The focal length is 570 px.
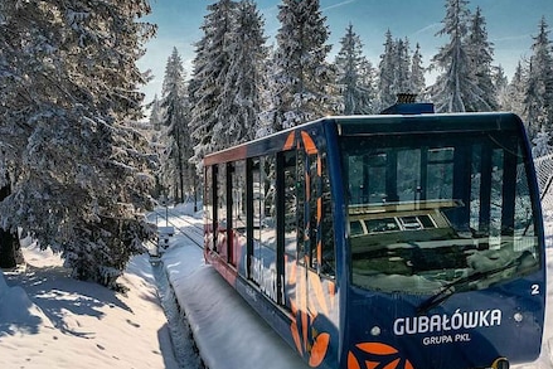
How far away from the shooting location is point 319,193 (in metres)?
7.07

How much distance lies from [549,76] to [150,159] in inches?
1852

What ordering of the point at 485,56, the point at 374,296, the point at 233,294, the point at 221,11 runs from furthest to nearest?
the point at 485,56 > the point at 221,11 > the point at 233,294 > the point at 374,296

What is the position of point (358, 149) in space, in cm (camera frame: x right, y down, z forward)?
(98, -43, 678)

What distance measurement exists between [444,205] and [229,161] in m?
6.74

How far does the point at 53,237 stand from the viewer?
12.6m

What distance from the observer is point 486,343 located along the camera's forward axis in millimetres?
6807

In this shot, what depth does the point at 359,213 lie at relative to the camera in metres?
6.66

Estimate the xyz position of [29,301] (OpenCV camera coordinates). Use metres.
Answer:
(-4.15, 1.94, 10.22)

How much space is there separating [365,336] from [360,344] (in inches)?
3.9

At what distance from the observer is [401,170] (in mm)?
7028

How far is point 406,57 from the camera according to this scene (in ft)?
210

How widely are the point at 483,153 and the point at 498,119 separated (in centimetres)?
47

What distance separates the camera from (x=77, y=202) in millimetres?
12714

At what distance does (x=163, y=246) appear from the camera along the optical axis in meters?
30.5

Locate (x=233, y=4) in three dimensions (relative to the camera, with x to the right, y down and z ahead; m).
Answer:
(-2.53, -10.77, 33.63)

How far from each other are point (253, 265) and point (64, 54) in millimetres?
6312

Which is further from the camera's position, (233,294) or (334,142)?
(233,294)

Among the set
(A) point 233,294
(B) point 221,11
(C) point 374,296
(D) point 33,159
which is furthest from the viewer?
(B) point 221,11

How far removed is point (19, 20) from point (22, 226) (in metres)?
4.34

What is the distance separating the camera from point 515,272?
6.83 metres

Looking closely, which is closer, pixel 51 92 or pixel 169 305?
pixel 51 92

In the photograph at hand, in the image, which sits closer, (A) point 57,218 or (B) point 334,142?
(B) point 334,142
